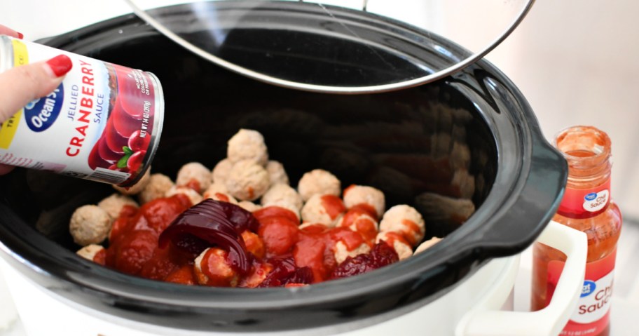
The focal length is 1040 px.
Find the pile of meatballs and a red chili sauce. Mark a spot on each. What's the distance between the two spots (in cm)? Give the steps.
Pile of meatballs: at (263, 193), depth ≈ 82.0 cm
Red chili sauce: at (238, 245), depth ≈ 67.8 cm
Difference in the image plane ≈ 3.1 cm
Depth difference = 82.0 - 67.8 = 14.2 cm
Distance = sqrt(difference in the image plane^2 + depth difference^2) = sqrt(3.1^2 + 14.2^2) = 14.5 cm
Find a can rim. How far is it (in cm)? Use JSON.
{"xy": [156, 129], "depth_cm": 64.0}
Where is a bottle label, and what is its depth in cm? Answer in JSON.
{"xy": [585, 200], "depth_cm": 69.4}
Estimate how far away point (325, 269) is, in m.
0.72
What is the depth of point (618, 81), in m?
0.81
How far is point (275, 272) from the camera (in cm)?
67.7
